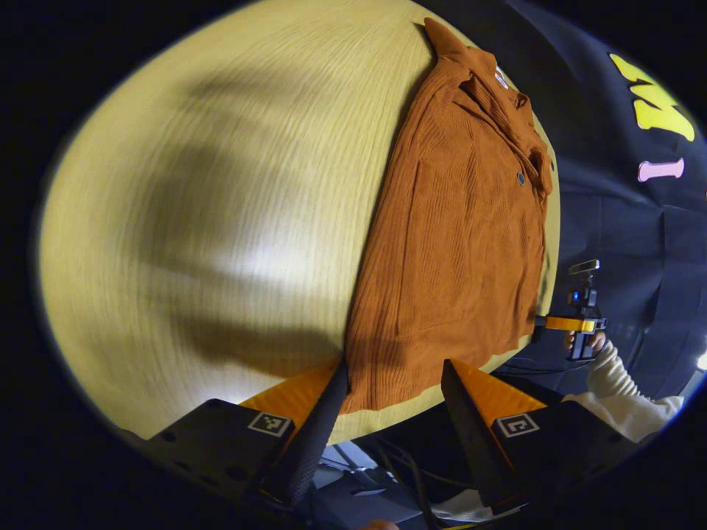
**depth check: the table at (209, 221) vs the rust-orange garment at (459, 221), which is farther
A) the rust-orange garment
B) the table**
A)

**Is the small dark button at (520, 178) nearer than 0.1 metres to the camera or not?
A) No
B) Yes**
A)

**between point (511, 250) and point (289, 347) which is further from camera
A) point (289, 347)
B) point (511, 250)**
B)

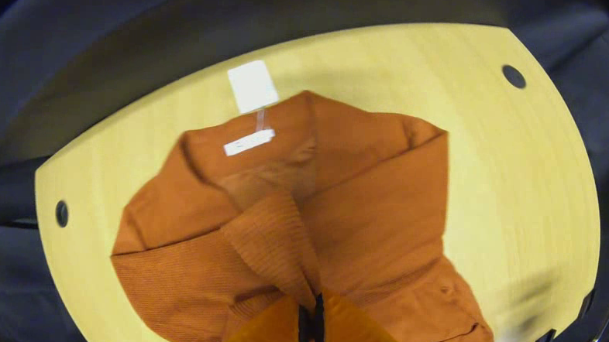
**depth check: the orange cardigan at (315, 231) vs point (445, 62), which is farther
A) the orange cardigan at (315, 231)
B) point (445, 62)**
B)

**Is the table at (517, 162) nearer than 0.4 metres to the camera or not?
A) No
B) Yes**
B)

**between point (359, 293) and point (151, 172) which is further from camera
A) point (359, 293)
B) point (151, 172)**
B)

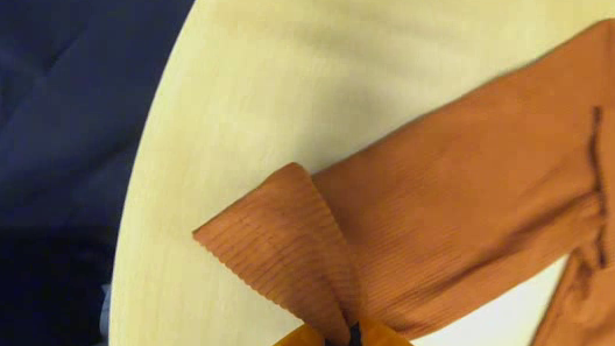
**Is the table at (256, 44) nearer than 0.2 metres to the camera or not?
A) Yes
B) No**
B)

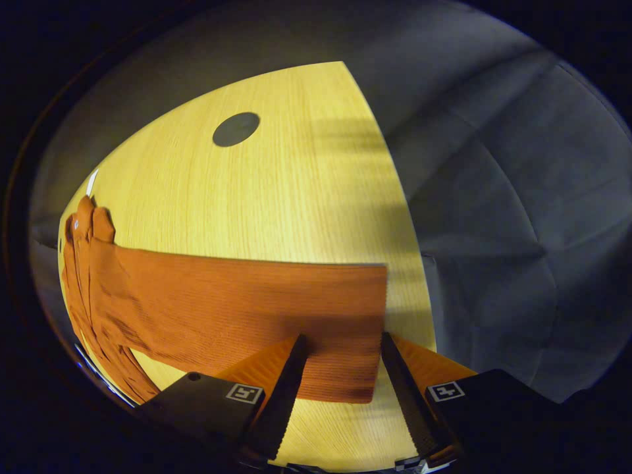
**Is point (346, 273) nearer than 0.21 metres to the camera or not?
A) Yes
B) No**
A)

